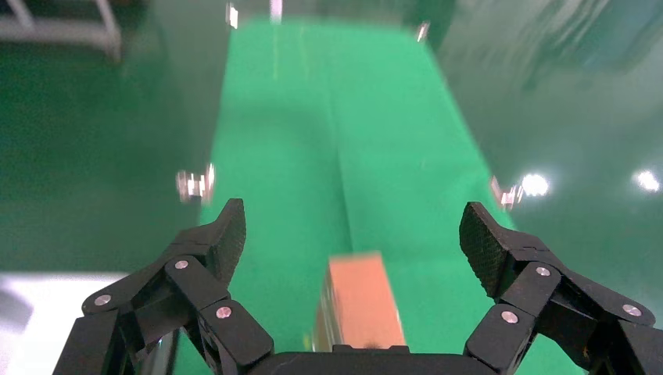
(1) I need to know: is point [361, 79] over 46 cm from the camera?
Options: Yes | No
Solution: Yes
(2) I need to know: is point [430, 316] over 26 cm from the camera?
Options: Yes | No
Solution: Yes
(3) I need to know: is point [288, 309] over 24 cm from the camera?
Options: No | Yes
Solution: Yes
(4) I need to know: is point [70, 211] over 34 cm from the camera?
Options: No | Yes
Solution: Yes
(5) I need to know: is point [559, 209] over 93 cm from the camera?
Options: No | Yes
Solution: No
